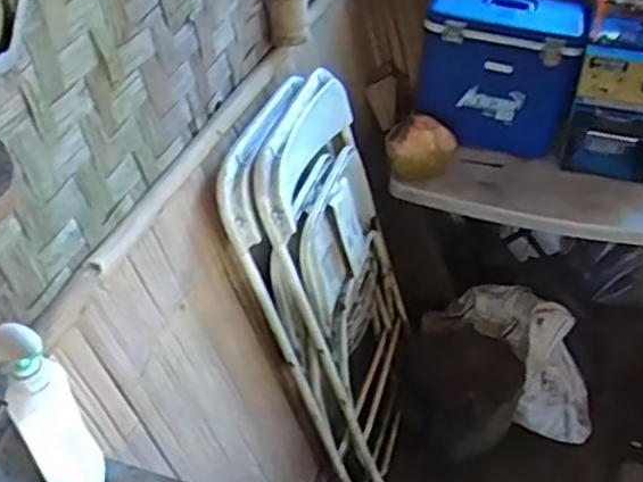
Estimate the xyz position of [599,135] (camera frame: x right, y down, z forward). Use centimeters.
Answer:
(66.4, -25.2, 165.6)

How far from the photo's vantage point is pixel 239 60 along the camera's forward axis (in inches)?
52.47

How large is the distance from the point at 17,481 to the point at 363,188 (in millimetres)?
1011

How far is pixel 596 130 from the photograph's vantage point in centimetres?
164.9

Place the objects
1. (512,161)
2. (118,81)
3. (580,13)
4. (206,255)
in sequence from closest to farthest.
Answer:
(118,81)
(206,255)
(580,13)
(512,161)

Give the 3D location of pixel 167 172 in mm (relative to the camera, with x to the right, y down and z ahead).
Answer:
(-241, -108, 1123)

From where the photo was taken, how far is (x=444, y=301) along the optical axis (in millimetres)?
1955

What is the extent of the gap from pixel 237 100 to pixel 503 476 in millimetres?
1160

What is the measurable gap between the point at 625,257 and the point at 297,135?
127.5 cm

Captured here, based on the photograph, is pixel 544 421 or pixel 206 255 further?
pixel 544 421

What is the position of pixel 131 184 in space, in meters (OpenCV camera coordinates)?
(-0.276, -0.082, 1.042)

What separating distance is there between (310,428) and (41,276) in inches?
30.45

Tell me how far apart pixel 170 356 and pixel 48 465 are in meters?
0.381

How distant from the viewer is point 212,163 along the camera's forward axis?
48.38 inches

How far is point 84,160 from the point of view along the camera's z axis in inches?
37.46

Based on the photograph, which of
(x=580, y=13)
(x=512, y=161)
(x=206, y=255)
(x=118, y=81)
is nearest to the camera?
(x=118, y=81)

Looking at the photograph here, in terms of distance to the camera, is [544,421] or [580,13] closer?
[580,13]

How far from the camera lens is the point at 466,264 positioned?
1.901 metres

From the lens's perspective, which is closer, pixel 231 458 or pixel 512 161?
pixel 231 458

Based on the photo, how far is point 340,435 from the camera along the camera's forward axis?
5.167 ft

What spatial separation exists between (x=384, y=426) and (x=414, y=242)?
49.2 centimetres

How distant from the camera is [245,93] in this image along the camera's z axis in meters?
1.320

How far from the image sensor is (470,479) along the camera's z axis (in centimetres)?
177.5
